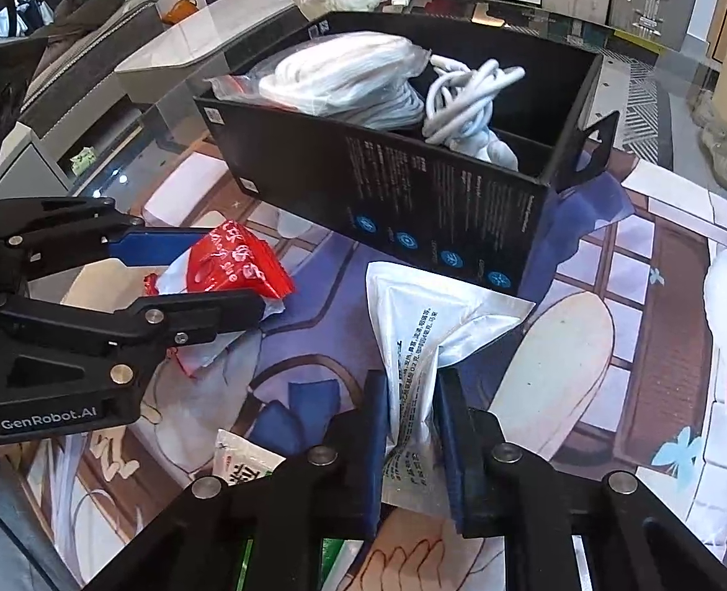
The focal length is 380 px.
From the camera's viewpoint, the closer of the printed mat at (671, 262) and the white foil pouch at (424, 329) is the white foil pouch.
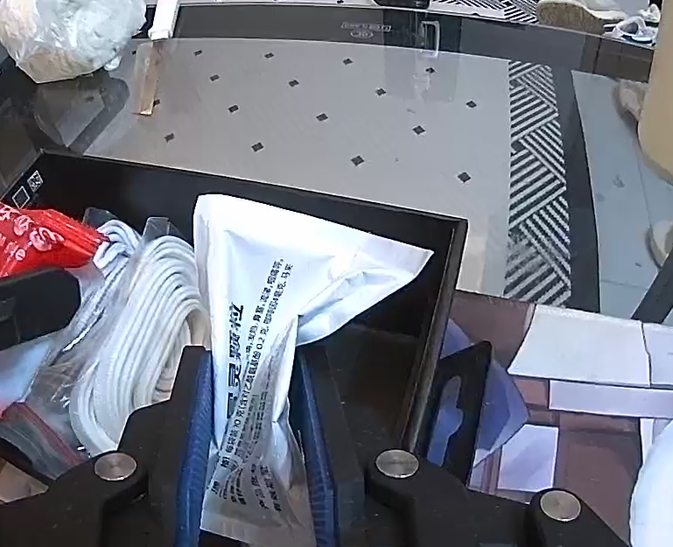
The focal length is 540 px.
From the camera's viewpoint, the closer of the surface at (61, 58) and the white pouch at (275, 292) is the white pouch at (275, 292).
